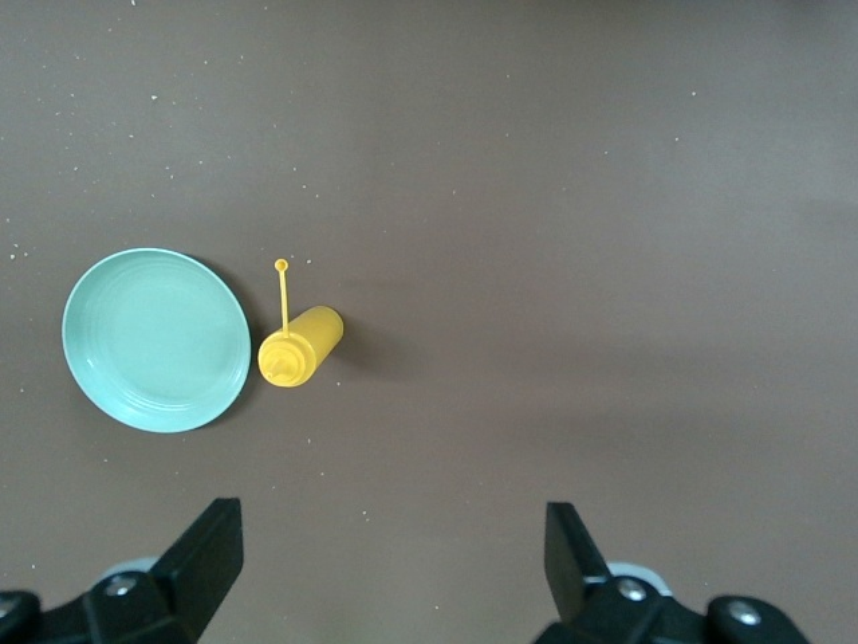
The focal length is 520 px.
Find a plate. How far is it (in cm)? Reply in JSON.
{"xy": [156, 334], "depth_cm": 55.9}
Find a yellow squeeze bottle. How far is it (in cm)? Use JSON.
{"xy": [292, 352], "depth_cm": 41.6}
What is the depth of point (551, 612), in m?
0.62
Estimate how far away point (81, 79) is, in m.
0.52
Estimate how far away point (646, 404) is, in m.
0.58
